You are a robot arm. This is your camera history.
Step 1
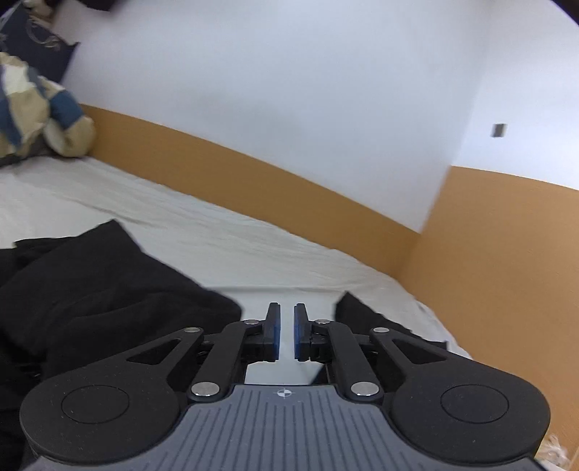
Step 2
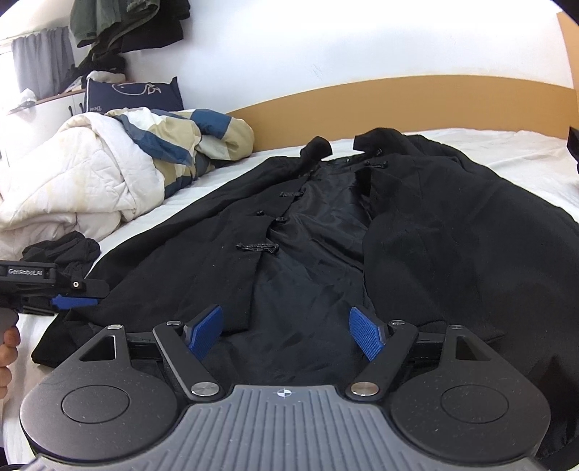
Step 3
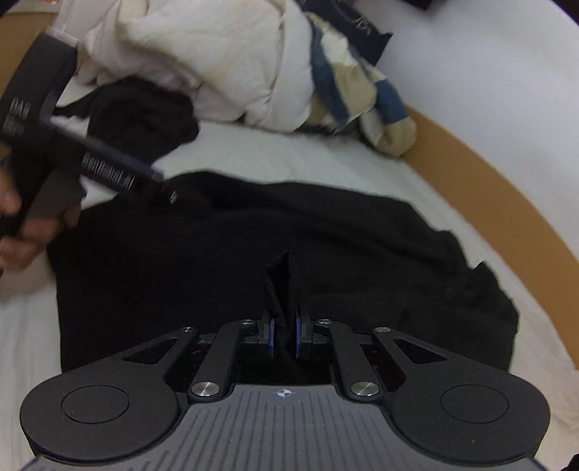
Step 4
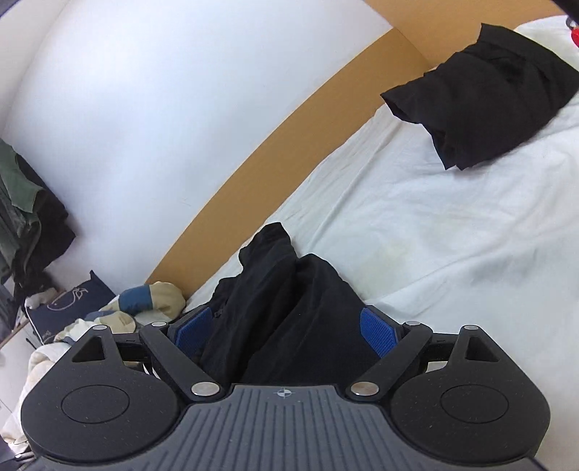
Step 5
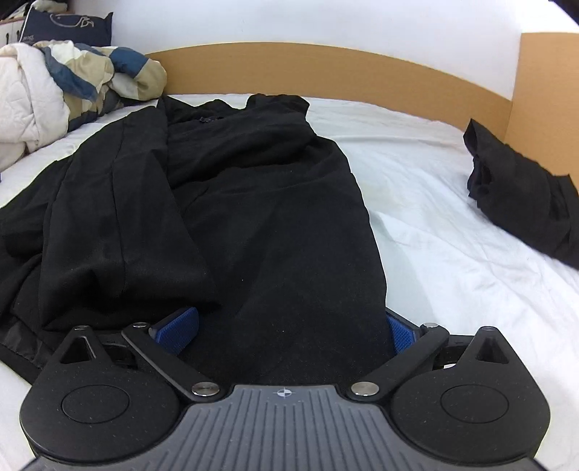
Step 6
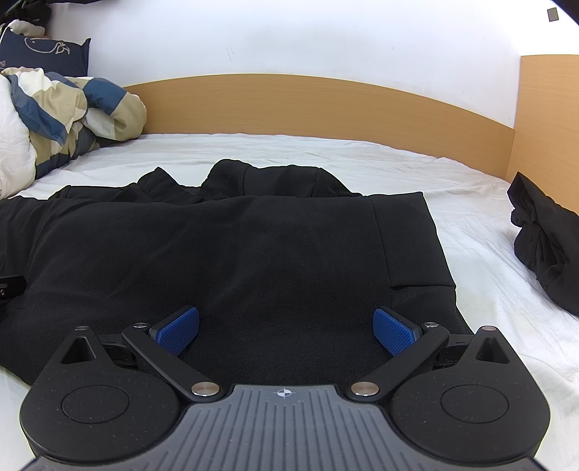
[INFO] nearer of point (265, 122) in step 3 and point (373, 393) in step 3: point (373, 393) in step 3
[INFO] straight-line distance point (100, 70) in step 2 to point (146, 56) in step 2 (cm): 29.4
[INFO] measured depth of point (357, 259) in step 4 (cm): 29.3
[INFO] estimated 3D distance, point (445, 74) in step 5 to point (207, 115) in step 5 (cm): 71.1
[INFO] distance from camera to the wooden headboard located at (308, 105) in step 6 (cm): 81.8
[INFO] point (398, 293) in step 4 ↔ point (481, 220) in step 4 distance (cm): 9.1
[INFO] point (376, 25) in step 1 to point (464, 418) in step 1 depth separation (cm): 65.5
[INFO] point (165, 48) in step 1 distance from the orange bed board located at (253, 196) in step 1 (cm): 66.6
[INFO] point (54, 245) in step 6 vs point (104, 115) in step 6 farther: point (104, 115) in step 6
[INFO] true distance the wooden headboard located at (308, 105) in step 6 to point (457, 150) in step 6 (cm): 53.7
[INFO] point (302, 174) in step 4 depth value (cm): 81.2
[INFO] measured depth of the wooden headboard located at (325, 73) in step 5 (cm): 70.6
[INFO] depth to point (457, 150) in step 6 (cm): 78.0
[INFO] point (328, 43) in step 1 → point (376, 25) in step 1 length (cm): 21.5
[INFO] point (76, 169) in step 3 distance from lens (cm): 13.5
